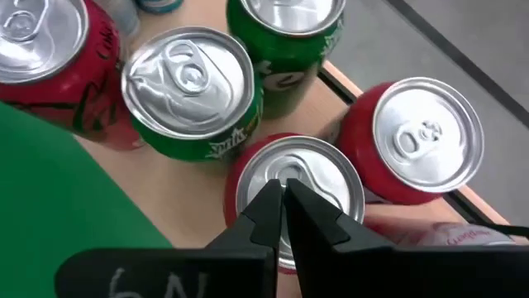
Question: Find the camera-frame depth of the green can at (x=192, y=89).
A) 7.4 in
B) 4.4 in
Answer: B

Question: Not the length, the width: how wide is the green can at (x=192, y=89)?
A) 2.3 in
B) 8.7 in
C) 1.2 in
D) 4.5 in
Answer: A

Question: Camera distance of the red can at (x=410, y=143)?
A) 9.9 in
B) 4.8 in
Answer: B

